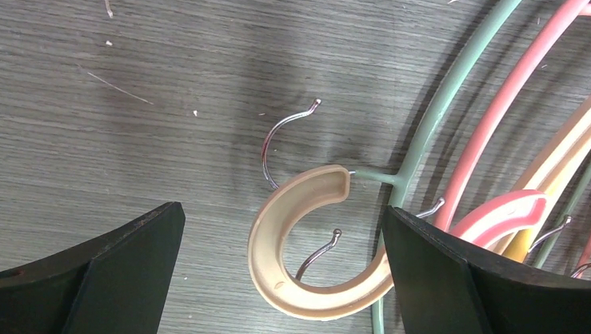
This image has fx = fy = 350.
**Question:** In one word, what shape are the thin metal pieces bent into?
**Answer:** Curved

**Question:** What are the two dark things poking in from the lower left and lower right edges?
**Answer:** They are the black fingers of the gripper.

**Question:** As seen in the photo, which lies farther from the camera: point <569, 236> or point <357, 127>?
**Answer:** Point <569, 236>

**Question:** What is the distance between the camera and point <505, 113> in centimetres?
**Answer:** ~18.2 cm

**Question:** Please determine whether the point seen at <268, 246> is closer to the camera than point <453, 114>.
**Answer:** Yes

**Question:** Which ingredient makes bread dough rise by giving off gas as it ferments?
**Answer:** Yeast

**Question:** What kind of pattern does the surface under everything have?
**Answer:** It has a grey wood-grain pattern with fine streaks running across it.

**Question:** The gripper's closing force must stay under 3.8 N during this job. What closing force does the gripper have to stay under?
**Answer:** 3.8 N

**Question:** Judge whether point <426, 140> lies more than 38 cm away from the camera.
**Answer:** No

